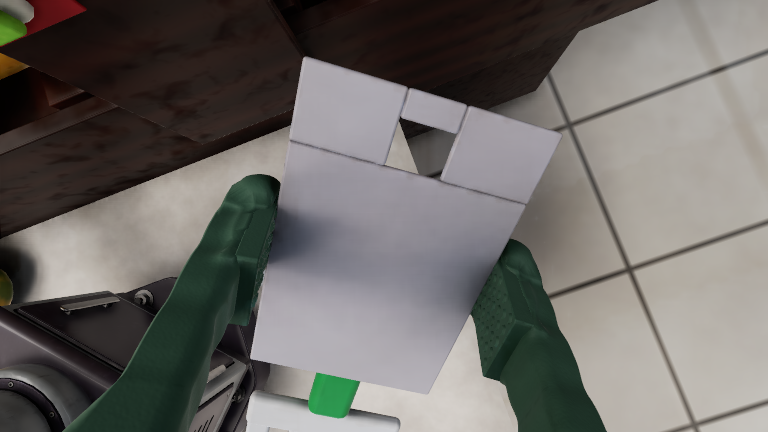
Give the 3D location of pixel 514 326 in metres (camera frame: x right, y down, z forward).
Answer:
(0.033, 0.028, 0.103)

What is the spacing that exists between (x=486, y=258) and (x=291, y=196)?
6.2 cm

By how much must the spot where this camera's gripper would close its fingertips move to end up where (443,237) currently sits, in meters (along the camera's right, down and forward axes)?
(0.019, -0.004, -0.013)

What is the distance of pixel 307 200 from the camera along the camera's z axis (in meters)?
0.12

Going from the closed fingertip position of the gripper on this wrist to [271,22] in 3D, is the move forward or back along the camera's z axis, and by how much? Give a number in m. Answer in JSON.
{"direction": "forward", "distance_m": 0.172}

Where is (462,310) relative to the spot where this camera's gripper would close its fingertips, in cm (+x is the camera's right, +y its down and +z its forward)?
(2.7, 2.1, 0.1)

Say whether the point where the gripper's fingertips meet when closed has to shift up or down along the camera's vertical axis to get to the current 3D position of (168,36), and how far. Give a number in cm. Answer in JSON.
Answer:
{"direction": "up", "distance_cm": 13.7}

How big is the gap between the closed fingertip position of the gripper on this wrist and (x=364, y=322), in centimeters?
2.7

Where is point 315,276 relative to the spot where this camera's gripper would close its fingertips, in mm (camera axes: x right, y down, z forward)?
(-21, 9, -5)

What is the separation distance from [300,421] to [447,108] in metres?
0.14

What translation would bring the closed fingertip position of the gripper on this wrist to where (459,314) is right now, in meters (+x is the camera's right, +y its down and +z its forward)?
(0.026, 0.023, 0.002)

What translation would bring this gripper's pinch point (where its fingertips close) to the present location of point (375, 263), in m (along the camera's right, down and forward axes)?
(-0.002, 0.004, -0.008)

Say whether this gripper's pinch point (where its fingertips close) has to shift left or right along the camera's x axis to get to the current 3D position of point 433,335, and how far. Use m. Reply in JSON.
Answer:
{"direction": "right", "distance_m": 0.018}

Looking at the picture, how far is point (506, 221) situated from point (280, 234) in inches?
2.67

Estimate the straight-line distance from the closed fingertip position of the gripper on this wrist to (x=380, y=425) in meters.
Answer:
0.09

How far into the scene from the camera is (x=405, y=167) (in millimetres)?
534

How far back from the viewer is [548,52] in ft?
3.06

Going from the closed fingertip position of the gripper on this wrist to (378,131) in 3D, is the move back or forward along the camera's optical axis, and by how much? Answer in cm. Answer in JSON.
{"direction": "back", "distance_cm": 2.9}

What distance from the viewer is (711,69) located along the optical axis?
3.838ft

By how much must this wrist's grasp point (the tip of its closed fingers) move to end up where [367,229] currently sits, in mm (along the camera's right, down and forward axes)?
(-4, -7, -14)
